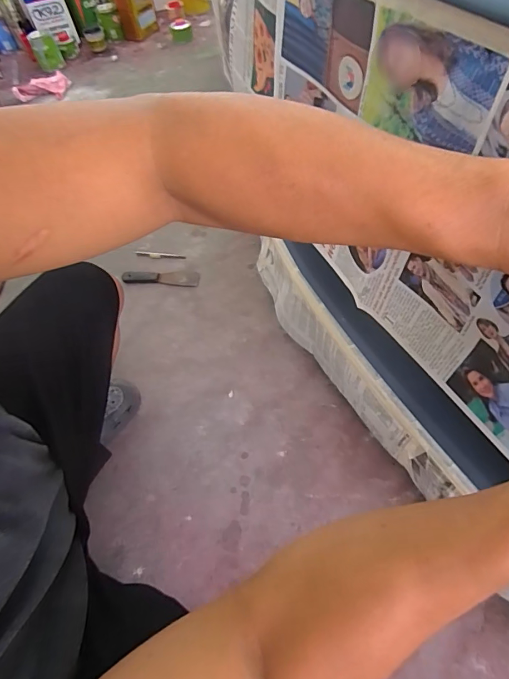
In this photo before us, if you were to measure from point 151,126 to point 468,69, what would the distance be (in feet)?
0.74

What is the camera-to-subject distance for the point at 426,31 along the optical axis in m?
0.28

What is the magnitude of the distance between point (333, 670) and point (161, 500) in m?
0.57

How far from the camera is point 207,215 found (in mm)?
259

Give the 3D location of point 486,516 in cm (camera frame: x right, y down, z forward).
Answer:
(13.4, 10.2, 23.4)

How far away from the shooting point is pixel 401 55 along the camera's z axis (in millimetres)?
310

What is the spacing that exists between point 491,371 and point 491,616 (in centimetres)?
48.3

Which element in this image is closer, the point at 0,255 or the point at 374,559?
the point at 0,255

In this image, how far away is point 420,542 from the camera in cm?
24.9

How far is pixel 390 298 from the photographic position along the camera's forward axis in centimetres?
44.2

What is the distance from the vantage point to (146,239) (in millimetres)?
1130

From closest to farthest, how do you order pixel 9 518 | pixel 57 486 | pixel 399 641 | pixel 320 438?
pixel 399 641 → pixel 9 518 → pixel 57 486 → pixel 320 438

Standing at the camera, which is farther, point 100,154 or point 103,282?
point 103,282

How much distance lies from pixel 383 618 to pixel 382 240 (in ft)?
0.73

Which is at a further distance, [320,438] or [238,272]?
[238,272]

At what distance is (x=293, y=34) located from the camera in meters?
0.44

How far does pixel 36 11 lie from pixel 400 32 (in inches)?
89.61

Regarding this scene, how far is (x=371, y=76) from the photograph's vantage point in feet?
1.13

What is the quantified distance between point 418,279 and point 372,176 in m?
0.21

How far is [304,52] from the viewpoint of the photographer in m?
0.43

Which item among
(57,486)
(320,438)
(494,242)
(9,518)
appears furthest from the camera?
(320,438)

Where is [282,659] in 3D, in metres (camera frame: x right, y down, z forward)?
(0.017, 0.194, 0.255)

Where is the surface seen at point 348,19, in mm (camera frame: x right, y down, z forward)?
(84, -284, 346)
